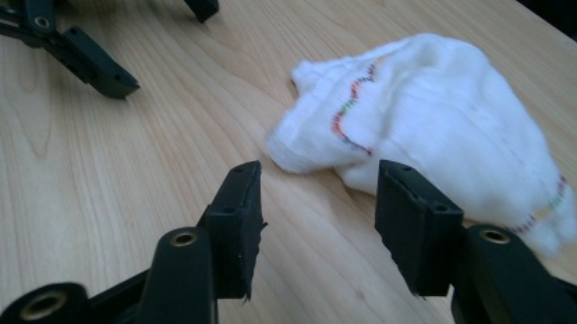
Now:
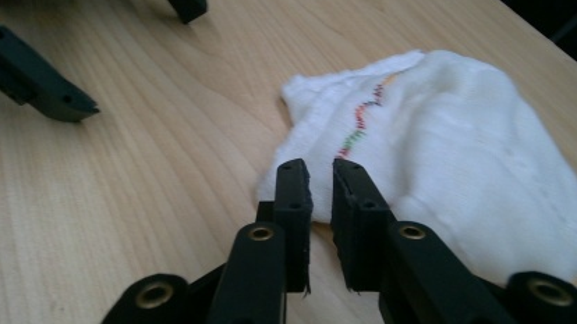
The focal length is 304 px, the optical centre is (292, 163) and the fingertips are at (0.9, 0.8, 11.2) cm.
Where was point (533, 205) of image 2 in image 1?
[492, 149]
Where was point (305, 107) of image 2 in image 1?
[310, 85]
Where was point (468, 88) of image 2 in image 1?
[446, 61]
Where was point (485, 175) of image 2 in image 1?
[451, 125]
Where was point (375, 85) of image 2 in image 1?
[368, 65]
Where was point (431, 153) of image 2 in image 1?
[406, 109]
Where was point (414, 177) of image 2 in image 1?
[392, 126]
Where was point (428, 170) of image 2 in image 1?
[403, 120]
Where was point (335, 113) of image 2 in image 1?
[334, 88]
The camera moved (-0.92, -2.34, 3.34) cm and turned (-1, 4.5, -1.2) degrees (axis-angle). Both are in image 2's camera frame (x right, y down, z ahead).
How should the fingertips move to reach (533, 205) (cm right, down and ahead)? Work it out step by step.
Same point in image 1: (492, 149)
Lens distortion: small
Without the rotation = (492, 149) rotated by (1, -4.5, 1.2) degrees = (460, 148)
Parallax in x = 460 - 533 = -73 px
Pixels from centre = 460 - 292 = 168 px
Depth = (focal length · move right - pixels from centre · move ahead) / parallax = (304 · (-0.92) - 168 · 3.34) / (-73) = (-279.68 - 561.12) / (-73) = -840.8 / (-73) = 11.5 cm
Right of the camera = (x - centre x) · depth / focal length = (533 - 292) · 11.5 / 304 = 9.1 cm
Down from the camera = (y - centre y) · depth / focal length = (205 - 163) · 11.5 / 304 = 1.6 cm
Offset = (right, down, depth) - fingertips = (9.1, 1.6, 11.5) - (0.9, 0.8, 11.2) = (8.2, 0.8, 0.3) cm
Between the fingers? no
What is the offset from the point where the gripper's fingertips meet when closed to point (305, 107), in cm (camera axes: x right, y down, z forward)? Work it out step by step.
Same point in image 1: (310, 85)
Lens distortion: small
Without the rotation = (310, 85) rotated by (1, -4.5, 1.2) degrees = (288, 80)
Parallax in y = 80 - 107 = -27 px
Pixels from centre = 80 - 163 = -83 px
Depth = (focal length · move down - pixels from centre · move ahead) / parallax = (304 · (-2.34) - (-83) · 3.34) / (-27) = (-711.36 - (-277.22)) / (-27) = -434.14 / (-27) = 16.1 cm
Right of the camera = (x - centre x) · depth / focal length = (305 - 292) · 16.1 / 304 = 0.7 cm
Down from the camera = (y - centre y) · depth / focal length = (107 - 163) · 16.1 / 304 = -3.0 cm
Offset = (right, down, depth) - fingertips = (0.7, -3.0, 16.1) - (0.9, 0.8, 11.2) = (-0.2, -3.8, 4.9) cm
Between the fingers? no
